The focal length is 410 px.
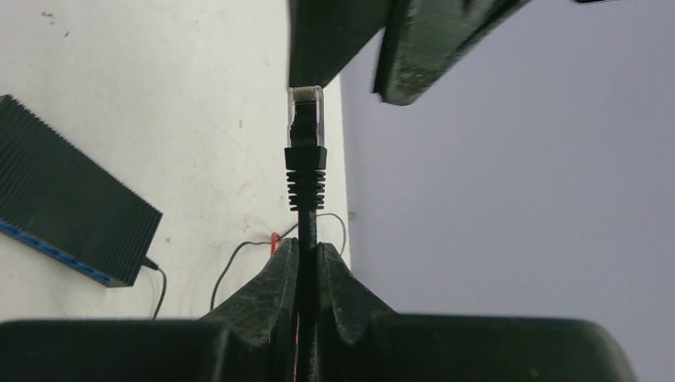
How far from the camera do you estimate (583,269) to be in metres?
0.67

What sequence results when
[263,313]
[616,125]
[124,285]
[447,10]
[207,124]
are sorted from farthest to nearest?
[616,125] > [207,124] > [124,285] > [447,10] > [263,313]

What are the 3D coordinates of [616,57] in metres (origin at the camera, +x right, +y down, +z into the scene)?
(0.446, -0.214, 0.672)

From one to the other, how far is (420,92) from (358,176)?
0.72 m

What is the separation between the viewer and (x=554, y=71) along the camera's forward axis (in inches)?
28.00

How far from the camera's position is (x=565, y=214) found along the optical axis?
26.94 inches

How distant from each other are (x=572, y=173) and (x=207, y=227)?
0.59 meters

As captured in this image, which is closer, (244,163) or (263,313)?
(263,313)

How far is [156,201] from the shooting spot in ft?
1.18

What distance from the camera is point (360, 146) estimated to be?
0.85 metres

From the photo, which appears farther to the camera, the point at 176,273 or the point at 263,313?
the point at 176,273

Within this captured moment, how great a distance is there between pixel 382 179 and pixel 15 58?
647 millimetres

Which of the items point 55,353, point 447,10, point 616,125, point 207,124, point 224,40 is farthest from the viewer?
point 616,125

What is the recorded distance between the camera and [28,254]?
25.4cm

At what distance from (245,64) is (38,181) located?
1.070 ft

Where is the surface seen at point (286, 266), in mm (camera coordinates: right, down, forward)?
(-14, 20, 108)

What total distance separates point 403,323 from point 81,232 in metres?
0.29

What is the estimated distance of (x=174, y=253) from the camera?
1.229 feet

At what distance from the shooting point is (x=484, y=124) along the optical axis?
75.3 centimetres

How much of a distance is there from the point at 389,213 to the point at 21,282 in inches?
25.29

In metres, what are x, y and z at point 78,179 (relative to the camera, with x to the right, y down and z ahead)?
(-0.176, -0.008, 0.264)

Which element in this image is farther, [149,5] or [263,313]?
[149,5]

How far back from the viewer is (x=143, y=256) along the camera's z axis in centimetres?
30.8
